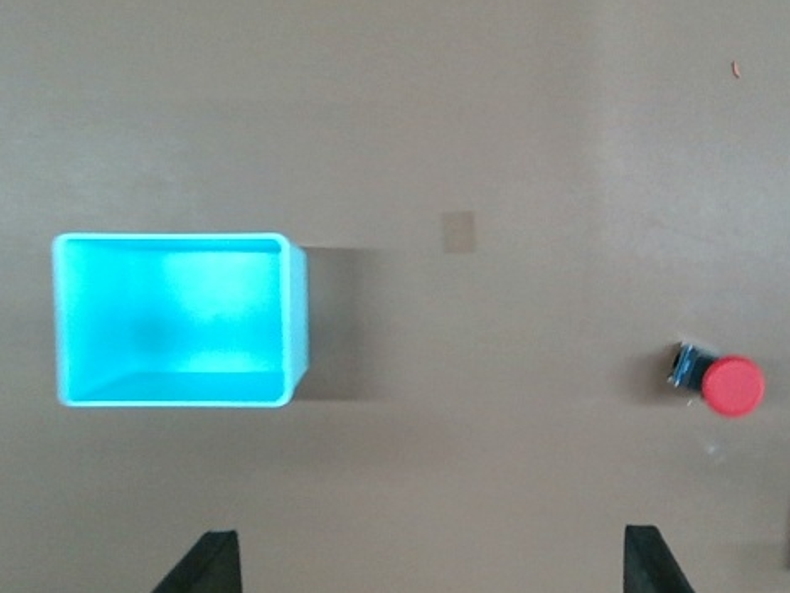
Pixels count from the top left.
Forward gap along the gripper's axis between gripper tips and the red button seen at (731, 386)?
That'd be 24.8 centimeters.
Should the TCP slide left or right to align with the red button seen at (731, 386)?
It's right for the red button seen at (731, 386).
